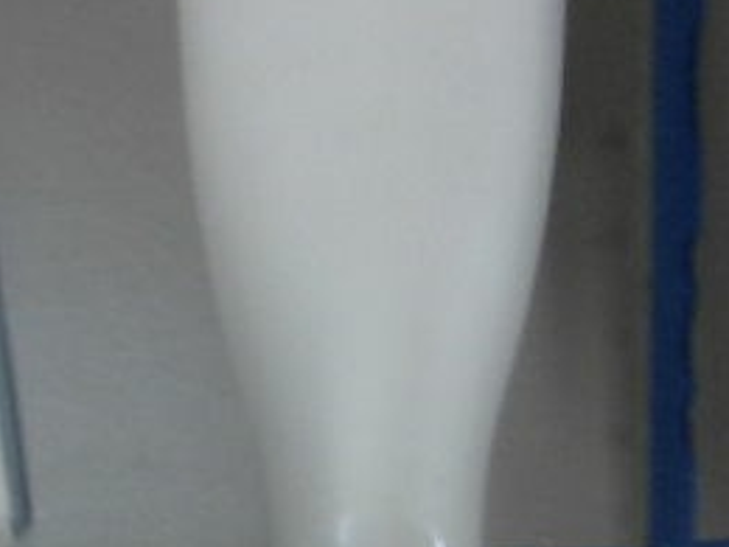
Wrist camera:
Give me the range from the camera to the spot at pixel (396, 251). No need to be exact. I'd say 0.14 m.
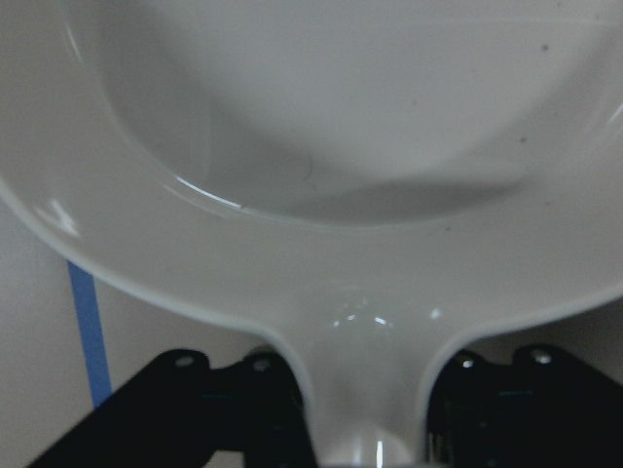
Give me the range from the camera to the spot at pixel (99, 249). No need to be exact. I'd say 0.15 m.
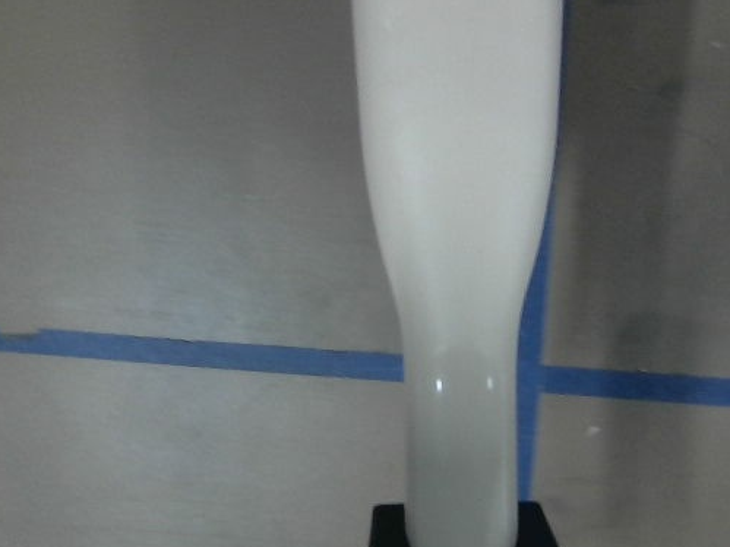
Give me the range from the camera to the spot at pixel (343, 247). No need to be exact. I'd say 0.23 m.
